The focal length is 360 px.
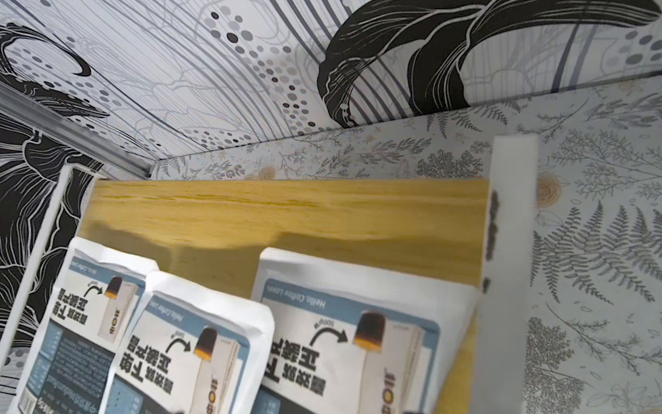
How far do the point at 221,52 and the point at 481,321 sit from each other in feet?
1.611

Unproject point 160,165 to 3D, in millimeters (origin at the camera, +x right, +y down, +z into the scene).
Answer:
(-396, -89, 802)

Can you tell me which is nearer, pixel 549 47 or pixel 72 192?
pixel 549 47

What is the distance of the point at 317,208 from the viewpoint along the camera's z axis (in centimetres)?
17.2

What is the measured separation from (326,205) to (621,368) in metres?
0.372

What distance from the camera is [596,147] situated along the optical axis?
17.56 inches

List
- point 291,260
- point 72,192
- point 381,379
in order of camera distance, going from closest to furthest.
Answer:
point 381,379 < point 291,260 < point 72,192

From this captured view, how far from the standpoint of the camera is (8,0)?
0.429 metres

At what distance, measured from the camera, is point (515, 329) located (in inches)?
4.05

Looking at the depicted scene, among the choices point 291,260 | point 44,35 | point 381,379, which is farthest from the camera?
point 44,35

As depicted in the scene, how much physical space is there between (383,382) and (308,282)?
0.048 m

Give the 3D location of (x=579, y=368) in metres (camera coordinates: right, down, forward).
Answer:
(0.244, 0.152, 0.385)

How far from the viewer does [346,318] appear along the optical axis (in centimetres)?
14.7

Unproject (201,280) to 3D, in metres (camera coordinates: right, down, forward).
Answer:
(-0.070, 0.037, 0.187)

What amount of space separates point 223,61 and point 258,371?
46.7 cm

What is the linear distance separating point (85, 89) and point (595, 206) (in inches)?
29.67

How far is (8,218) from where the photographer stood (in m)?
0.609

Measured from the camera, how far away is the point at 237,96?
22.89 inches

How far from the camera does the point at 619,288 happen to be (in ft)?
1.295

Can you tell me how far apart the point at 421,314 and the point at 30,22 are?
61.4cm

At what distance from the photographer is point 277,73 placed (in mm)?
525

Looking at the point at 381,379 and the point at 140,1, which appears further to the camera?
the point at 140,1

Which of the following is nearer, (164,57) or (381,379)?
(381,379)
